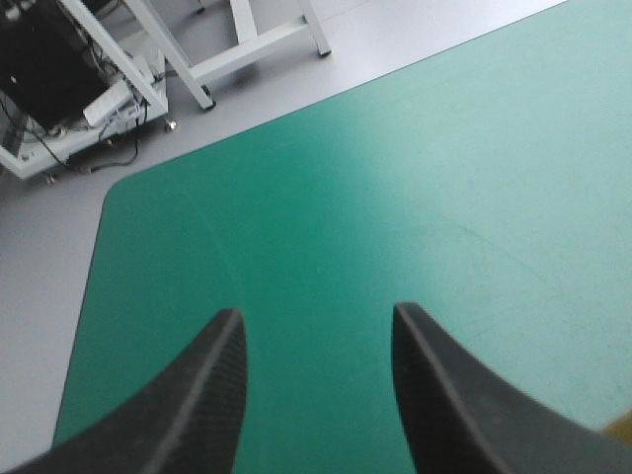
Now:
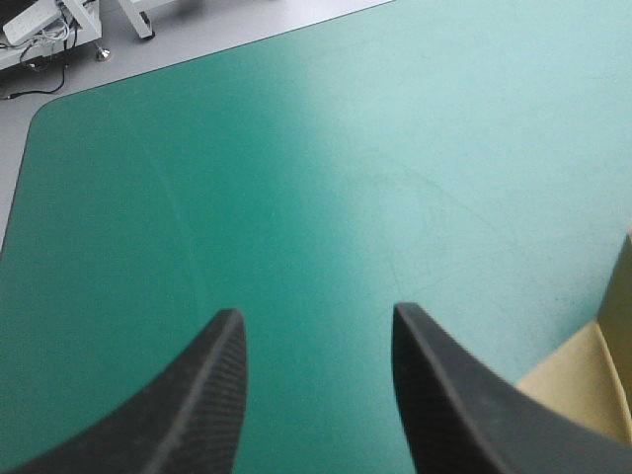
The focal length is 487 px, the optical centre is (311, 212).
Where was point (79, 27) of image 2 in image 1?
[148, 104]
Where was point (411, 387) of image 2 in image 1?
on the gripper
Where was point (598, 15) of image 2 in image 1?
out of view
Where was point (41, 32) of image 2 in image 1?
[116, 112]
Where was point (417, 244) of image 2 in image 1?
[461, 294]
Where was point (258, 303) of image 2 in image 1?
[309, 358]
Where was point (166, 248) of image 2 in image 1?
[224, 307]
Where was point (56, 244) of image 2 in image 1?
[128, 307]
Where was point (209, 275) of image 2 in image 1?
[263, 331]
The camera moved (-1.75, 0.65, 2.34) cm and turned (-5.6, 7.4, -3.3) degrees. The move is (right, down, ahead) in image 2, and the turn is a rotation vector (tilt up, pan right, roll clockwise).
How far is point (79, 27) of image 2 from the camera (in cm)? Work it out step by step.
Match in image 1: (148, 104)
Lens distortion: small
Corrected for the turn = (148, 104) rotated by (5.6, -7.4, 3.3) degrees = (77, 33)
Parallax in y = 33 − 27 = 6 px, too small to triangulate
Depth by eye ≈ 130.1 cm
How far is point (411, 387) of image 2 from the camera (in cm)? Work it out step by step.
Match in image 1: it moves with the camera, so can't triangulate
Depth by eye ≈ 10.0 cm
